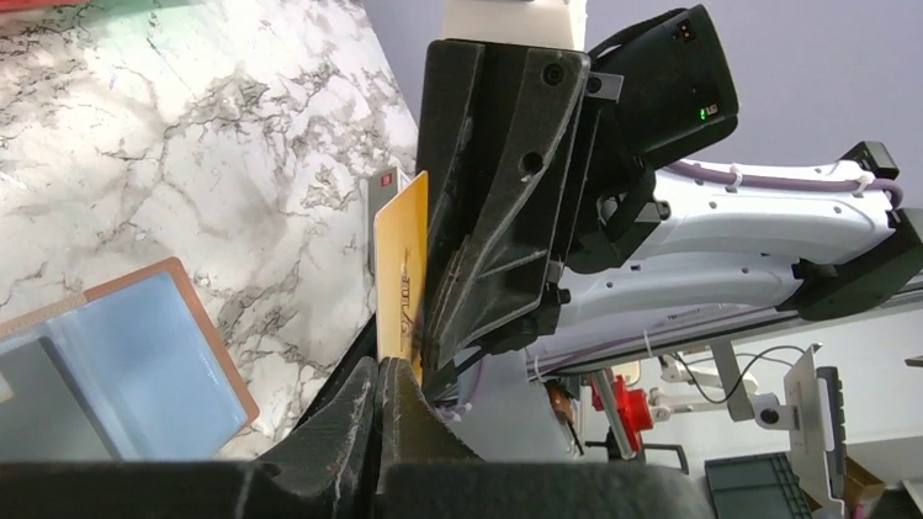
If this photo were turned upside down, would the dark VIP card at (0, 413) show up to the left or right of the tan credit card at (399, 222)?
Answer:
right
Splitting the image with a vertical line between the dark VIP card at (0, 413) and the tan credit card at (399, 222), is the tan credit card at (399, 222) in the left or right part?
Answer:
right
